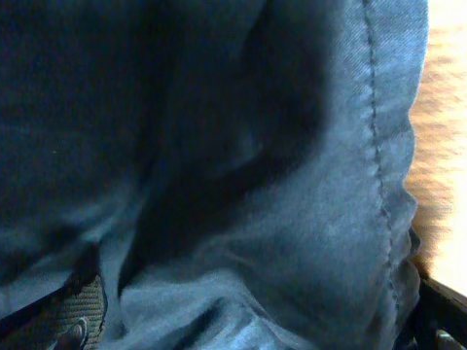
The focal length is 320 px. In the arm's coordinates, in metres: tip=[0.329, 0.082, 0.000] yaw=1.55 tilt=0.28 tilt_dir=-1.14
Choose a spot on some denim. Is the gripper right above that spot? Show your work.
Denim: pixel (185, 134)
Going straight down, the gripper lands at: (262, 290)
Offset right in the picture ~ -0.025 m
Offset up in the picture ~ 0.043 m
Picture right, in the arm's axes = (cos(yaw), sin(yaw)) = (cos(1.55), sin(1.55)) = (0.021, 1.000)
Picture up, in the arm's axes = (-sin(yaw), cos(yaw)) = (-1.000, 0.021)
Move = offset right * picture right + offset up * picture up = -0.025 * (0.021, 1.000) + 0.043 * (-1.000, 0.021) = (-0.044, -0.024) m
Goal = tip + move = (0.329, 0.082) + (-0.044, -0.024) = (0.285, 0.058) m
Length of the move = sqrt((-0.044)**2 + (-0.024)**2) = 0.050 m
Lined up (within 0.02 m)? 0.050 >= 0.02, so no
